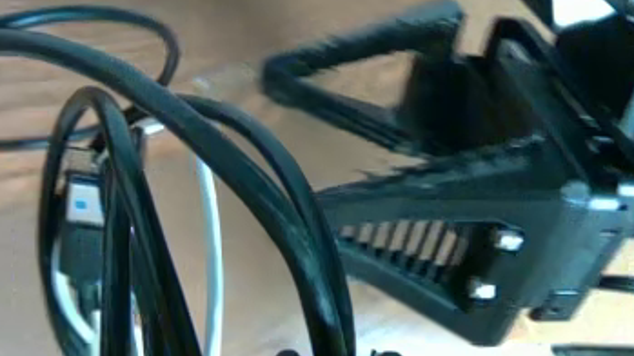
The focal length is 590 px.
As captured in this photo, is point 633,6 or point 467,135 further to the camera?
point 467,135

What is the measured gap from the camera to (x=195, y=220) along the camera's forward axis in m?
0.45

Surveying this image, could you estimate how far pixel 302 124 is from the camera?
562 millimetres

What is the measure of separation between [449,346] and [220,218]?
415 millimetres

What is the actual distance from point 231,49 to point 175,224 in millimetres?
161

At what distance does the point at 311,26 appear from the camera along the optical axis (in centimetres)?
59.9

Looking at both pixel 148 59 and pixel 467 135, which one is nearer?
pixel 467 135

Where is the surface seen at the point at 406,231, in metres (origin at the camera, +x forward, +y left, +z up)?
(0.174, -0.027, -0.016)

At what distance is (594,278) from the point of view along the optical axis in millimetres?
185

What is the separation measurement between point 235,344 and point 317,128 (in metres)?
0.22

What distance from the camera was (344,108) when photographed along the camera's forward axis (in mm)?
242

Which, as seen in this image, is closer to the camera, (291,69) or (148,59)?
(291,69)

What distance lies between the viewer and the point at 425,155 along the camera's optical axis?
0.786 ft

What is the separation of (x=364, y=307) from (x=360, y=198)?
18.34 inches

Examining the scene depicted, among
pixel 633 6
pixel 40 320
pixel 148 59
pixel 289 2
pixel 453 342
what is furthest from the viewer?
pixel 453 342

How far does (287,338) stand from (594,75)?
37.5 centimetres

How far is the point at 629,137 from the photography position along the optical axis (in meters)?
0.18

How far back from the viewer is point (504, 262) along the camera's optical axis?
166mm

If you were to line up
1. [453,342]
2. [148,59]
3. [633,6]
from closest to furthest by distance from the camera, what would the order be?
1. [633,6]
2. [148,59]
3. [453,342]

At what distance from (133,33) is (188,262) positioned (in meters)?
0.17

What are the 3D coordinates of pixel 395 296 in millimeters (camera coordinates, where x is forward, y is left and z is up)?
(183, -25, -37)

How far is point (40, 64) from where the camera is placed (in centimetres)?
36.5

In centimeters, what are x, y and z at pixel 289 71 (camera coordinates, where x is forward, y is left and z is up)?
(22.8, 1.0, 4.1)
